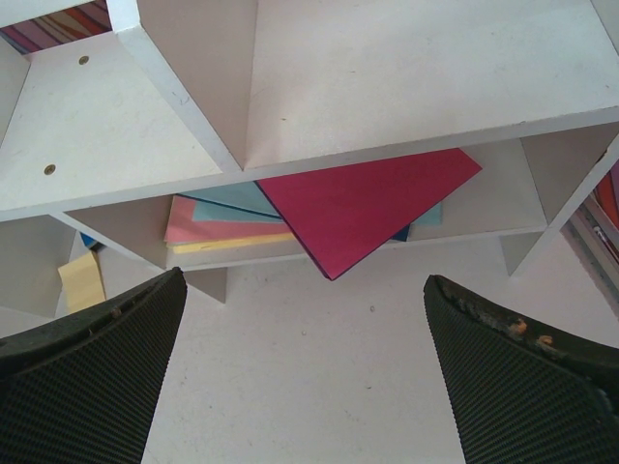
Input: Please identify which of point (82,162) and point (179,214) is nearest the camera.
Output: point (82,162)
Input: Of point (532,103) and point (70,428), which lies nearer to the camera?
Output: point (70,428)
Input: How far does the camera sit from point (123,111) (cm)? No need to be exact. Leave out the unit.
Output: 25
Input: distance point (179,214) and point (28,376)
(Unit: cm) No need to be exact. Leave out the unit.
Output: 29
